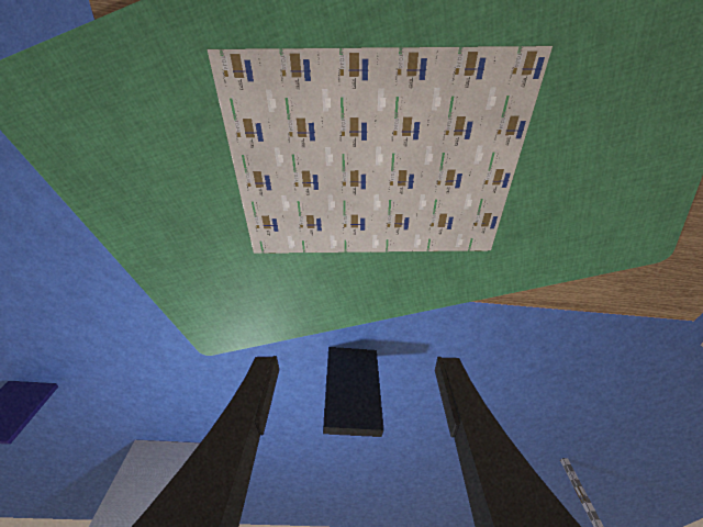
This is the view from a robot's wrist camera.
**Question:** I'm trying to figure out if the surface at (438, 403) or the surface at (404, 122) is closer to the camera. Which? Reply in plain English.
**Answer:** The nearer one is the surface at (404, 122).

**Question:** whether the surface at (109, 372) is farther from the viewer than the surface at (89, 311)
**Answer:** Yes

**Question:** what's the real distance the surface at (404, 122) to the surface at (659, 40)
Reply in plain English.
**Answer:** It's about 0.22 metres.

**Question:** Is the surface at (659, 40) or is the surface at (573, 312) the farther one from the camera? Reply in plain English.
**Answer:** Farther: the surface at (573, 312)

